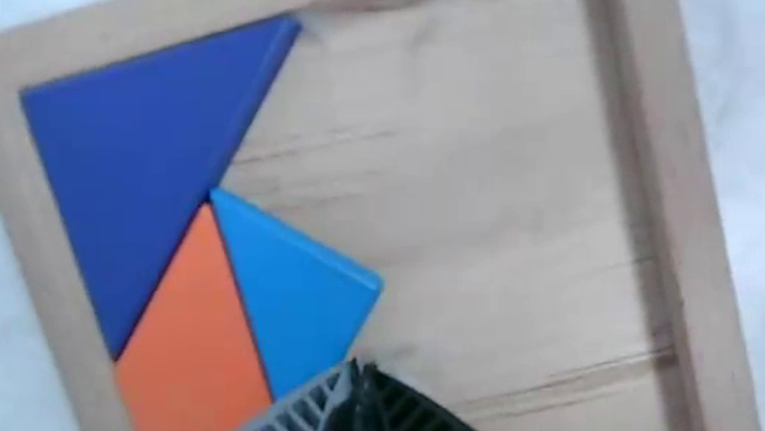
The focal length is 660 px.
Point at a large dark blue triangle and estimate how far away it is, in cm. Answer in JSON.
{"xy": [137, 157], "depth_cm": 10.0}
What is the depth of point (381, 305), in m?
0.113
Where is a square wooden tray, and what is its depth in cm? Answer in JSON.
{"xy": [666, 208], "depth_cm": 10.8}
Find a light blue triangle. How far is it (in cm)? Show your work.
Position in the image: (295, 296)
Edge pixels: (242, 296), (352, 262)
Apparent span = √((352 - 242)² + (296 - 262)²) = 115 px
Actual span ≈ 1.8 cm
Distance = focal length × actual span / apparent span = 660 × 1.8 / 115 = 10.3 cm
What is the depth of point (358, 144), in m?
0.107
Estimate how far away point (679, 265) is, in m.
0.110
